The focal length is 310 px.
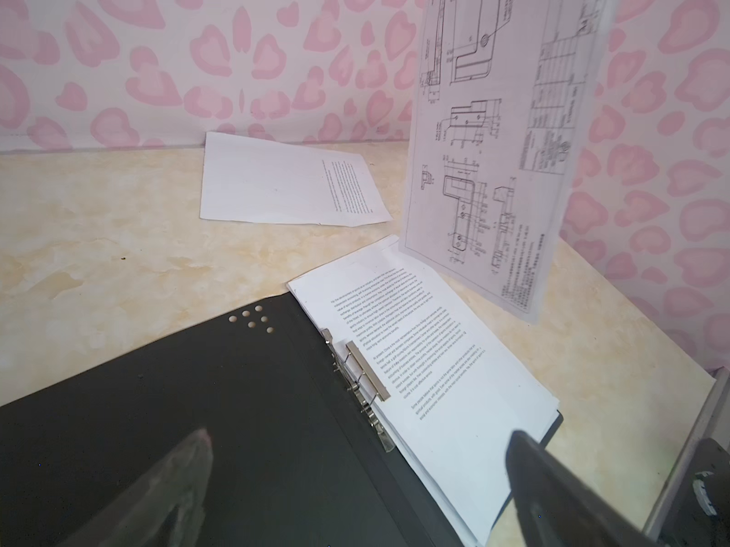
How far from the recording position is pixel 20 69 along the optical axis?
0.36 m

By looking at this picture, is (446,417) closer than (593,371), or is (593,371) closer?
(446,417)

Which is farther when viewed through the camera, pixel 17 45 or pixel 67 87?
pixel 67 87

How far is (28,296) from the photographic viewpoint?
28.7 cm

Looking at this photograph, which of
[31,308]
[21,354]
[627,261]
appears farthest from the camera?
[627,261]

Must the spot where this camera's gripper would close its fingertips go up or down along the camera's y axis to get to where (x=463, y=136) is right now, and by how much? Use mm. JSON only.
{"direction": "up", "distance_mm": 173}

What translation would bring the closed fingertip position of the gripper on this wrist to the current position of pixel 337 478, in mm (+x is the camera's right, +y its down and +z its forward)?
(-22, 120, 179)

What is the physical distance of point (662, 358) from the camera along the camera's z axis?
533mm

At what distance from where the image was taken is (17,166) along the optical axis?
371mm

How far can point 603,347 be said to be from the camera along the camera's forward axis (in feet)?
1.65

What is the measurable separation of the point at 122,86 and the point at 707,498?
0.89 m

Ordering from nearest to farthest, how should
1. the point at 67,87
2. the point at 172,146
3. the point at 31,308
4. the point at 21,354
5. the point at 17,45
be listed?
1. the point at 21,354
2. the point at 31,308
3. the point at 17,45
4. the point at 67,87
5. the point at 172,146

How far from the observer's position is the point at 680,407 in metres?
0.47

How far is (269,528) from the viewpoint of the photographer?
239mm

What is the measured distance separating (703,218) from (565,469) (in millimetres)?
738

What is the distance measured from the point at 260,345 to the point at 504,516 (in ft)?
0.95

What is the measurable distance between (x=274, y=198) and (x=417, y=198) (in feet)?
0.79

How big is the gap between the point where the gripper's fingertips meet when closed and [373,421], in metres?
0.24

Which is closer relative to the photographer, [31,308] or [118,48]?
[31,308]

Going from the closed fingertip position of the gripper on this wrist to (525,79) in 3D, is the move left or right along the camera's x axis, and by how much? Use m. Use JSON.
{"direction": "right", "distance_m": 0.128}

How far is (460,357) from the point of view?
0.40 meters

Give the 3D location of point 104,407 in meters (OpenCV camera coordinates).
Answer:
(-0.220, 0.106, 0.252)

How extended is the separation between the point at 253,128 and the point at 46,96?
27.7 centimetres

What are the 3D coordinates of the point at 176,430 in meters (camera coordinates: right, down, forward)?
(-0.161, 0.125, 0.258)

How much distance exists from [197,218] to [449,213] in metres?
0.33

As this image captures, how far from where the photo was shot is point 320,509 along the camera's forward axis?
256 millimetres

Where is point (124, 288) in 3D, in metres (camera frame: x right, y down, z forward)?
(-0.258, 0.015, 0.321)
